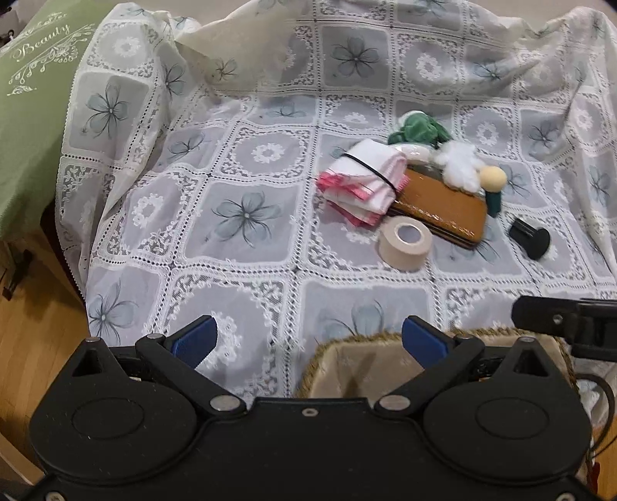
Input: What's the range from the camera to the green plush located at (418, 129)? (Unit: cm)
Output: About 34.5 centimetres from the camera.
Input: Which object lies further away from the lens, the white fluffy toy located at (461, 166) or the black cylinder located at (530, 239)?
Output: The white fluffy toy is deeper.
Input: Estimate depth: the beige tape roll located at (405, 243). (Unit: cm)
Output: Roughly 24.0 centimetres from the viewpoint.
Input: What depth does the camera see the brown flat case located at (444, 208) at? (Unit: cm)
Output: Depth: 27.9 centimetres.
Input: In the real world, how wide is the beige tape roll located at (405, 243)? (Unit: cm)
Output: Around 4.9 centimetres, I'd say.
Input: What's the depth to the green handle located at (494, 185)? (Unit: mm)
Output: 278 millimetres.
